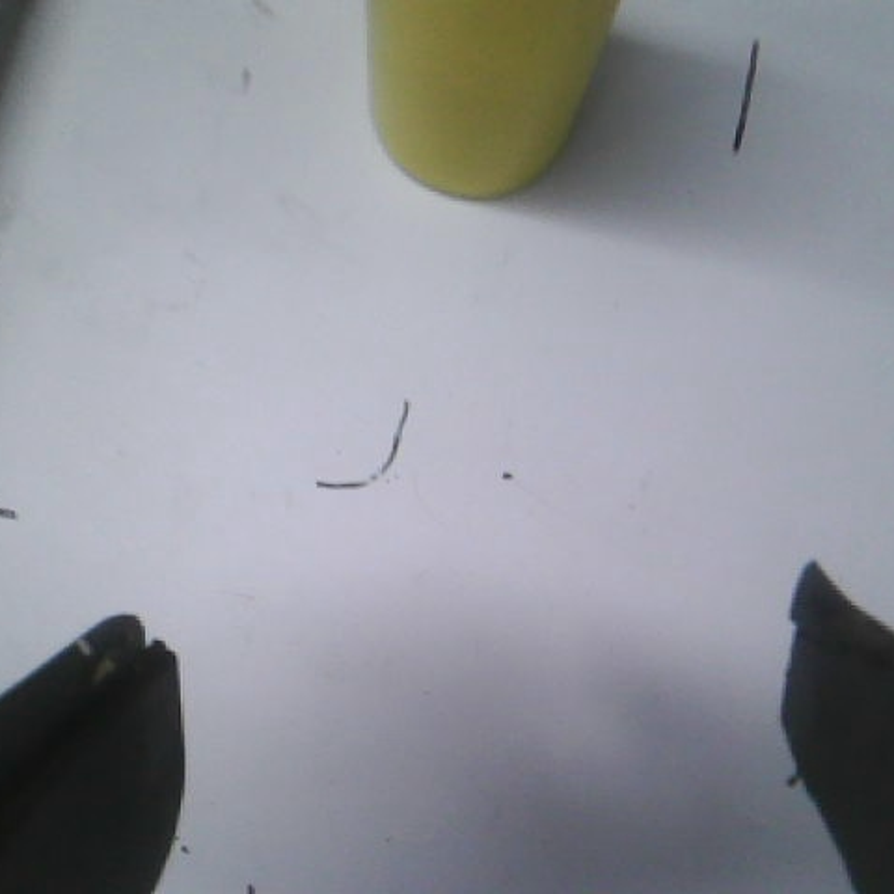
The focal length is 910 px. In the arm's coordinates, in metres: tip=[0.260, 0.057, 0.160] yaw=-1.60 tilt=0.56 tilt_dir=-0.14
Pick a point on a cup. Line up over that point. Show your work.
Cup: pixel (477, 82)
Spot straight below the gripper: (442, 641)
Gap right in the picture ≈ 0.009 m
Gap up in the picture ≈ 0.134 m
Picture right, in the arm's axes = (cos(yaw), sin(yaw)) = (cos(-1.60), sin(-1.60)) = (-0.029, -1.000)
Picture up, in the arm's axes = (-sin(yaw), cos(yaw)) = (1.000, -0.029)
Move = gap right · picture right + gap up · picture up = 0.009 · (-0.029, -1.000) + 0.134 · (1.000, -0.029) = (0.134, -0.013) m
Target = tip + move = (0.260, 0.057) + (0.134, -0.013) = (0.394, 0.044) m
Length of the move = √(0.134² + (-0.013)²) = 0.135 m
Lined up before moving (within 0.02 m)? 0.135 ≥ 0.02, so no
